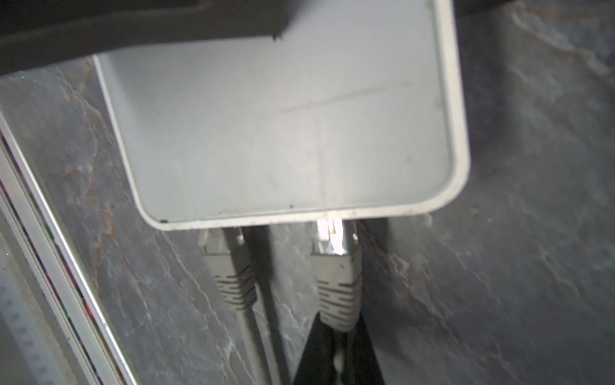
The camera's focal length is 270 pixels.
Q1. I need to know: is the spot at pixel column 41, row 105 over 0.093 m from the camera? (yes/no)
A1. Yes.

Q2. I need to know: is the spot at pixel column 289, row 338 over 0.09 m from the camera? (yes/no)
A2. Yes.

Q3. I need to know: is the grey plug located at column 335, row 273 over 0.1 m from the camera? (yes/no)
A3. No.

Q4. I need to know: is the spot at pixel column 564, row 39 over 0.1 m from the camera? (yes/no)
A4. No.

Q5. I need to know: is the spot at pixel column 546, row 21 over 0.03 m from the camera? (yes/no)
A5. Yes.

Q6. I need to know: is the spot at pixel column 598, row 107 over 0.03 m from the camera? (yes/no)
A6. Yes.

